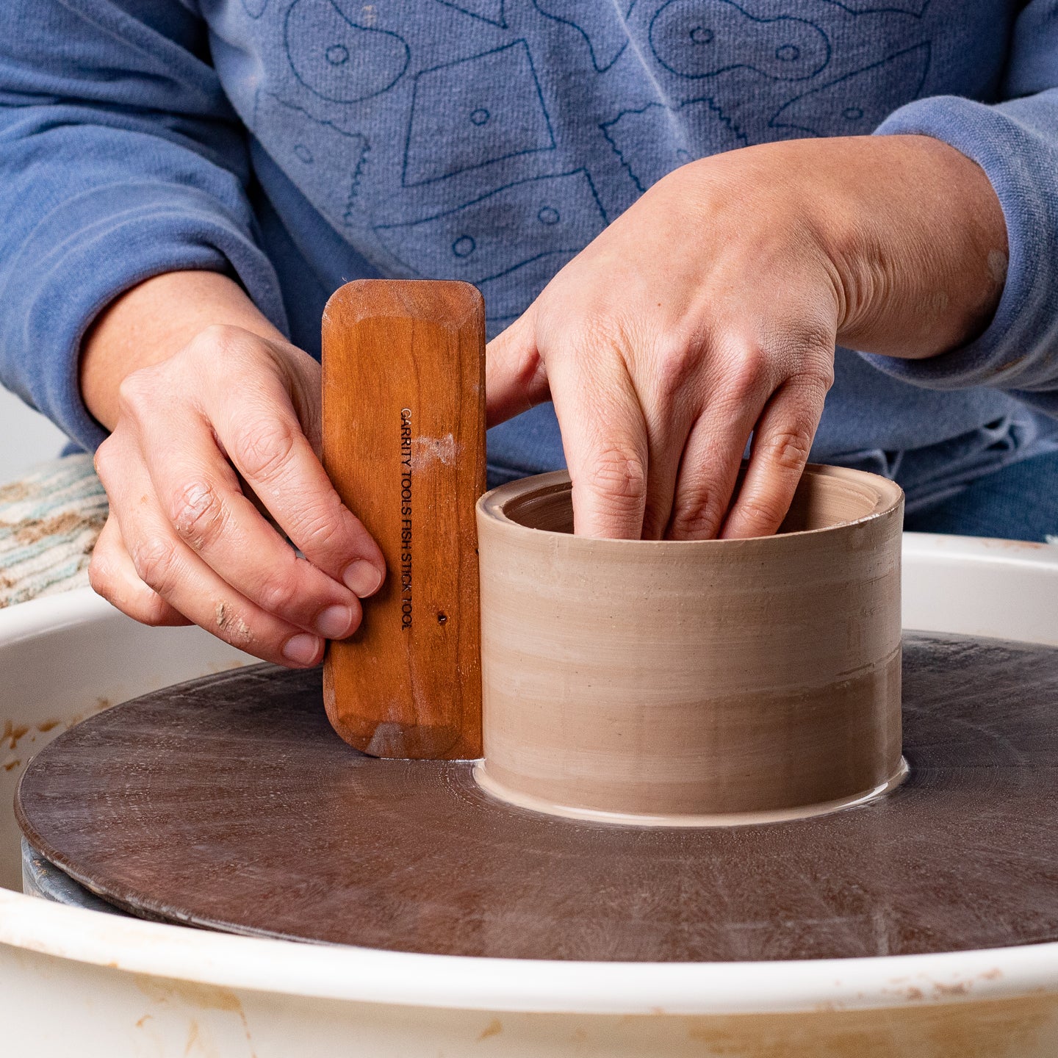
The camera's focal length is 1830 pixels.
[request] I'd like to know which is nearer the camera: the clay cylinder near (693,660) or the spot at pixel (969,163).
[reply] the clay cylinder near (693,660)
[request] In terms of depth, which comes first from the camera: the wooden pottery tool near (408,508) or the spot at pixel (805,80)?
[reply] the wooden pottery tool near (408,508)
[request] How far is the clay cylinder near (693,660) to the spot at pixel (268,902)?
[reply] 13.8 cm
[request] Measure the straight-line distance from the spot at pixel (489,17) to the wooden pottery tool near (408,508).
[reply] 32.2 cm
[request] camera to the spot at pixel (268,902) distance pls
[reply] 49.8 cm
[request] Distance of the spot at pixel (489,17) from the lens?
[reply] 83.1 cm
